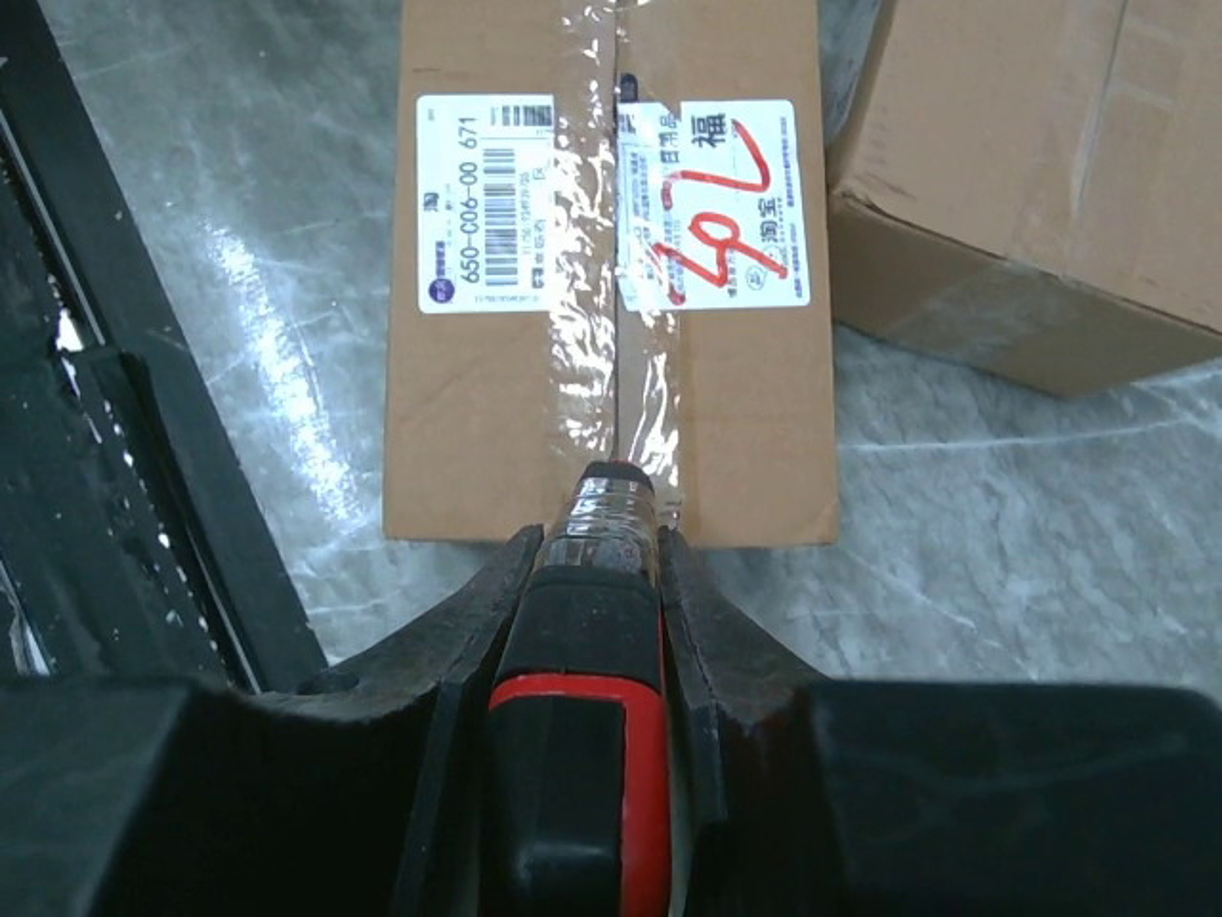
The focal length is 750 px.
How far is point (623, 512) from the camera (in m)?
0.142
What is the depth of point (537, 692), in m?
0.079
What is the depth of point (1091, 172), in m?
0.259
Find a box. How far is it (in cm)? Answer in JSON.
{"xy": [531, 383], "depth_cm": 24.1}
